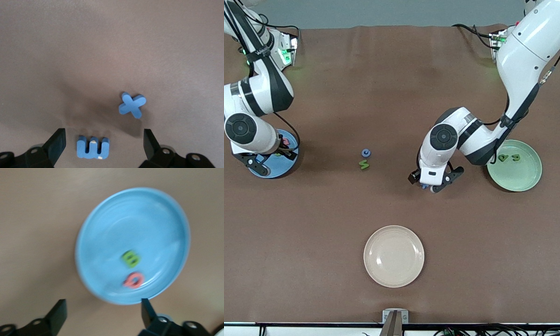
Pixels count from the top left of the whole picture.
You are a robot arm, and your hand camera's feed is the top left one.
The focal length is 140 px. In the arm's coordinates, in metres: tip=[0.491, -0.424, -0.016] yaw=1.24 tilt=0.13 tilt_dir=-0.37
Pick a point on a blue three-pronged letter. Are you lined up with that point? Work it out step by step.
Blue three-pronged letter: at (93, 147)
Going straight down, the gripper lands at: (104, 136)
Offset right in the image ≈ -0.011 m
Offset up in the image ≈ -0.004 m
Image right, in the arm's axes = (cos(yaw), sin(yaw)) = (cos(1.24), sin(1.24)) = (0.325, 0.946)
Image up, in the arm's axes = (-sin(yaw), cos(yaw)) = (-0.946, 0.325)
Move = offset right · image right + offset up · image up = -0.011 · (0.325, 0.946) + (-0.004) · (-0.946, 0.325) = (0.000, -0.012) m
Target = tip + move = (0.491, -0.424) + (0.000, -0.012) = (0.491, -0.436) m
Length of the move = √(0.000² + (-0.012)²) = 0.012 m
Lined up (within 0.02 m)? 0.012 < 0.02, so yes
